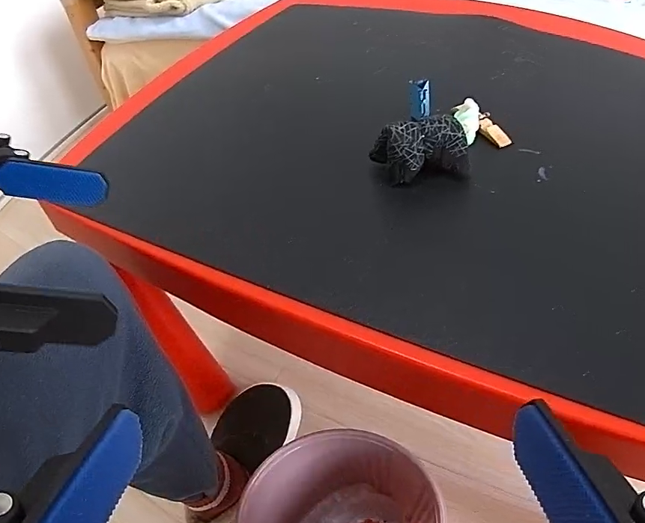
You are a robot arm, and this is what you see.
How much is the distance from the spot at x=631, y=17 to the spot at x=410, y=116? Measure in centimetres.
~68.6 centimetres

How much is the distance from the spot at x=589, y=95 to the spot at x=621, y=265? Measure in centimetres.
~20.8 centimetres

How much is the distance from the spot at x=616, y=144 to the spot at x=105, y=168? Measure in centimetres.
~43.5 centimetres

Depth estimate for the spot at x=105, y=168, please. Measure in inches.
~15.1 inches

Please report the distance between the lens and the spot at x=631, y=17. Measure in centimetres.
~64.0 centimetres

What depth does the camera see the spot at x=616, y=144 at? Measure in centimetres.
~30.1 centimetres

